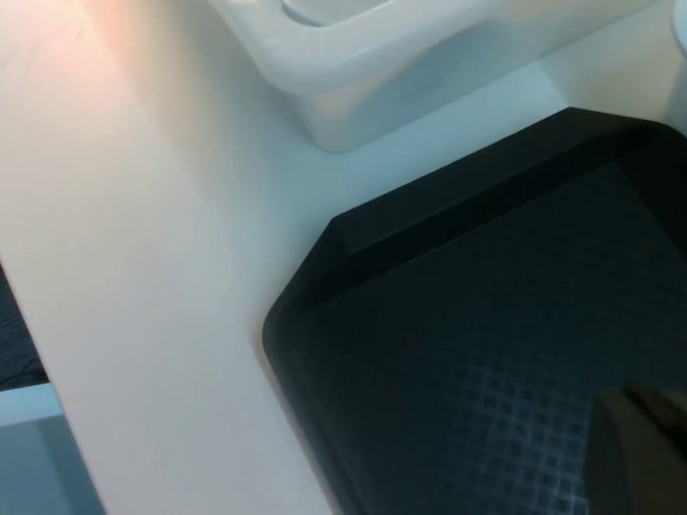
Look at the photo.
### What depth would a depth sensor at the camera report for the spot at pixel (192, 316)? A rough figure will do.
40 centimeters.

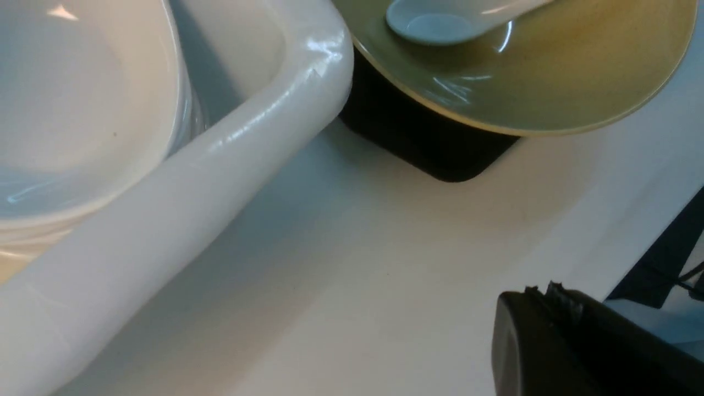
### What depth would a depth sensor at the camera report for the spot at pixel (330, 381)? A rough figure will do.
28 centimeters.

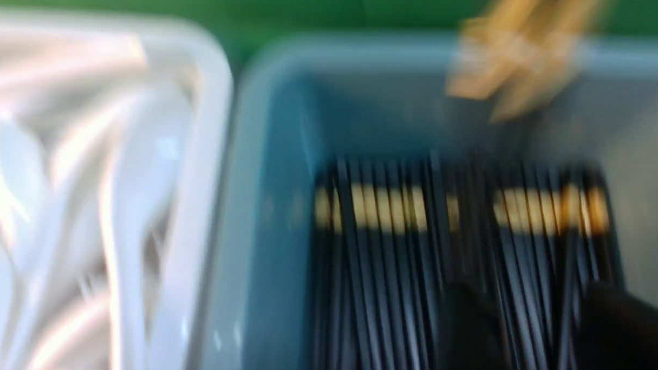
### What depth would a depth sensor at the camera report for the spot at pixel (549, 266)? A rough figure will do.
27 centimeters.

